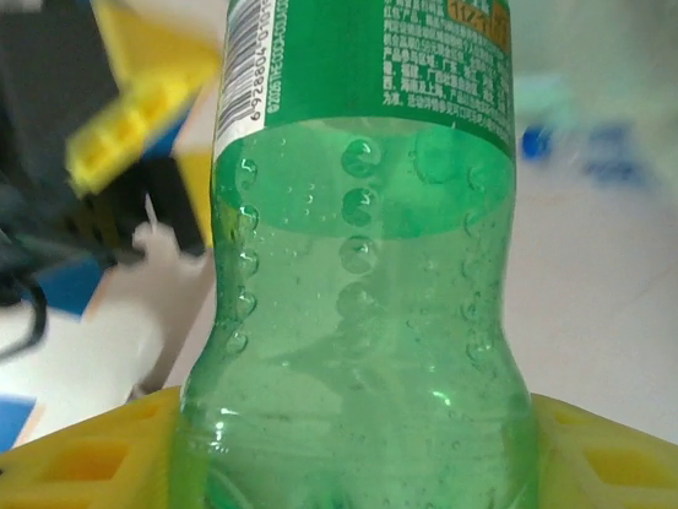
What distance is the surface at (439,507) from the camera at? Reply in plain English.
It's 0.068 meters away.
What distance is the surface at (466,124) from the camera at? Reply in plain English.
About 0.080 meters.
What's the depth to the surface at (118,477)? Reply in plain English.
It's about 0.064 meters away.
